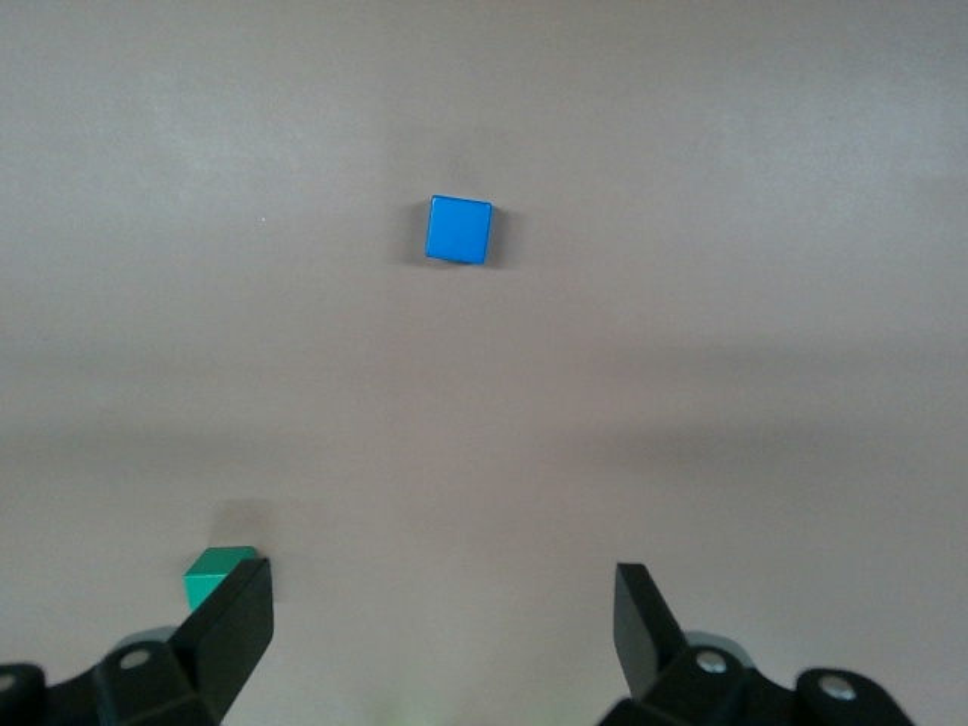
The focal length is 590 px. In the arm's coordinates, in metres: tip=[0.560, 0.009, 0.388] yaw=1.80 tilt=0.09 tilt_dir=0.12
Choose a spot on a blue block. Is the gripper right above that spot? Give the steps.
Blue block: pixel (459, 226)
Where the gripper would land: (476, 343)
Offset right in the picture ≈ -0.012 m
Offset up in the picture ≈ 0.107 m
Picture right, in the arm's axes = (cos(yaw), sin(yaw)) = (cos(1.80), sin(1.80)) = (-0.227, 0.974)
Picture up, in the arm's axes = (-sin(yaw), cos(yaw)) = (-0.974, -0.227)
Move = offset right * picture right + offset up * picture up = -0.012 * (-0.227, 0.974) + 0.107 * (-0.974, -0.227) = (-0.101, -0.036) m
Goal = tip + move = (0.560, 0.009) + (-0.101, -0.036) = (0.459, -0.027) m
Length of the move = sqrt((-0.101)^2 + (-0.036)^2) = 0.107 m
Lined up (within 0.02 m)? 0.107 >= 0.02, so no
